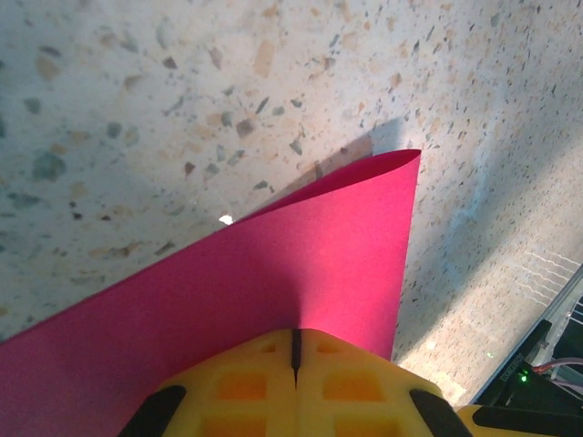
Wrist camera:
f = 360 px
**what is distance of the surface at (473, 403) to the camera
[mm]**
352 millimetres

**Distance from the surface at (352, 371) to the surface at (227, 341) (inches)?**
1.1 inches

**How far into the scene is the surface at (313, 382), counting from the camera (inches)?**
2.5 inches

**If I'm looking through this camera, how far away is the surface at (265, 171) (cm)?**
6.7 centimetres

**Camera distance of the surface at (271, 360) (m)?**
0.072 metres

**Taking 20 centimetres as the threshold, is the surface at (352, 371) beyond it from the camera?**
No

